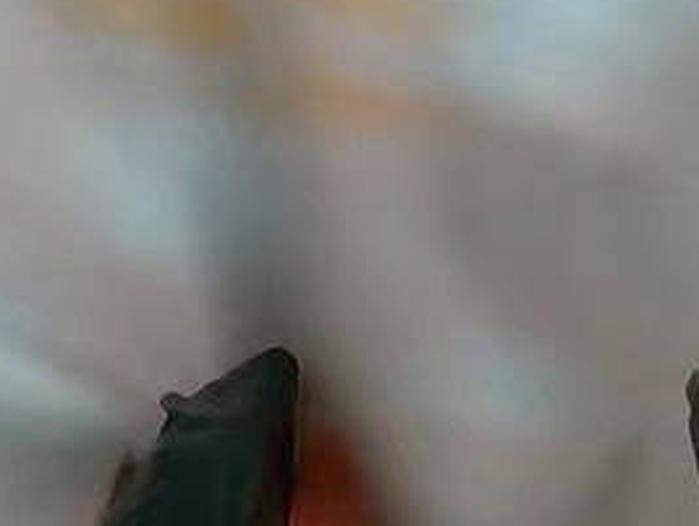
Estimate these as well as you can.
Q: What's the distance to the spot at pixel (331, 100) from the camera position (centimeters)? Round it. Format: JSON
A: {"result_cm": 10}
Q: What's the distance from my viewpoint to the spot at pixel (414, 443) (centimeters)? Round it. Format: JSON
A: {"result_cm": 9}
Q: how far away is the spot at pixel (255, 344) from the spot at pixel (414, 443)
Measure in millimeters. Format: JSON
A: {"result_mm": 24}
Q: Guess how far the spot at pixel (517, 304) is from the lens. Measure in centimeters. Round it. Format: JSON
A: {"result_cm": 10}
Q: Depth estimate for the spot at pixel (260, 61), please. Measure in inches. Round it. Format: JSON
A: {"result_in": 4}
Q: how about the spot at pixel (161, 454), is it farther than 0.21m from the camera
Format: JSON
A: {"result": false}
